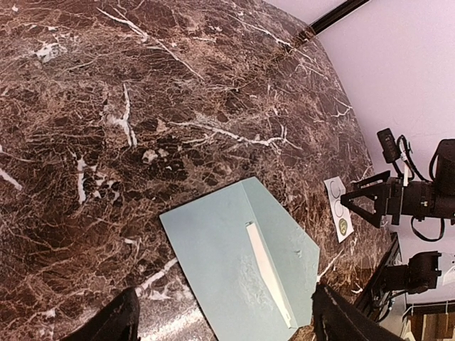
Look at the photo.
State the distance between the gripper fingertips and the small yellow-green round sticker located at (343, 224).
Answer: 15 inches.
